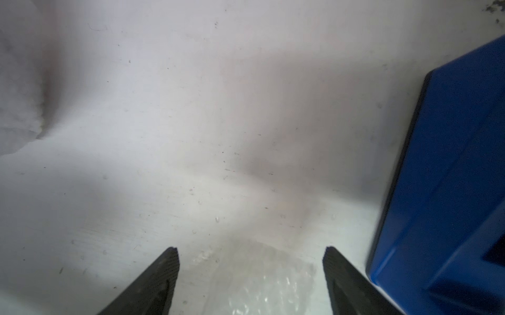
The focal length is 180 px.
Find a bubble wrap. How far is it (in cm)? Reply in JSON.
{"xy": [262, 282], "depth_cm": 15.1}
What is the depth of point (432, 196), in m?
0.10
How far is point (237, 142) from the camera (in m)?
0.15
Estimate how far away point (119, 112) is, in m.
0.17
